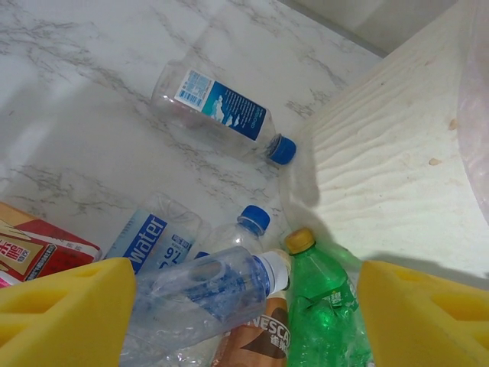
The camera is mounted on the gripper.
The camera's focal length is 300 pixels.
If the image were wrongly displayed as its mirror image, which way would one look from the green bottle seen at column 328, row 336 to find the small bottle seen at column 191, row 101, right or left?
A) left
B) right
B
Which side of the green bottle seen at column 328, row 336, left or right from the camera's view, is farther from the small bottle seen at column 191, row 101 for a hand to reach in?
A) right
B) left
A
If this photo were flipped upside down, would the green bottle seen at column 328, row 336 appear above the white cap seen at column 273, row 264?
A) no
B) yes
B
